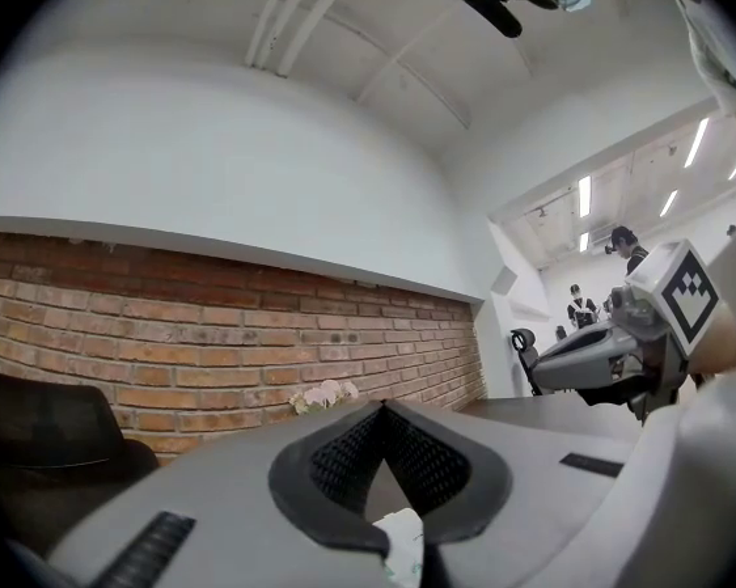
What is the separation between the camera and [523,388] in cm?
115.0

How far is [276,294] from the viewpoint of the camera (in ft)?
2.14

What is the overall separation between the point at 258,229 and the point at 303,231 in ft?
0.48

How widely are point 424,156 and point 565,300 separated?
16.844 ft

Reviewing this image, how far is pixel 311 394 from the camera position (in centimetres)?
51.4

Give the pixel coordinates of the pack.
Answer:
(401, 548)

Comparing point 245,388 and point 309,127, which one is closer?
point 245,388

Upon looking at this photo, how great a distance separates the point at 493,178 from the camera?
1.45 m

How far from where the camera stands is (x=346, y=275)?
76.8 centimetres

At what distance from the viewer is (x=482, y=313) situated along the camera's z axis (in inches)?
53.71

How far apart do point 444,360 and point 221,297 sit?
109.4cm

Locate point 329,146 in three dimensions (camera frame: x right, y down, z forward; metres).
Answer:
(-0.211, -0.773, 0.890)

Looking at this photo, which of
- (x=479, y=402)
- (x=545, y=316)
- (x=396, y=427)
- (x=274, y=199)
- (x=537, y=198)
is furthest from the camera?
(x=545, y=316)

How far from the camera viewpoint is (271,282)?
653 millimetres

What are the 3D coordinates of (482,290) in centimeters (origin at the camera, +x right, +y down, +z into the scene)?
(88.6, -3.3, 138.5)

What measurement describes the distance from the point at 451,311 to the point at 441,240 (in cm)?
48.5

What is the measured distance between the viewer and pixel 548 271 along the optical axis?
4.11 meters

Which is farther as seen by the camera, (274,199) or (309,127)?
(309,127)
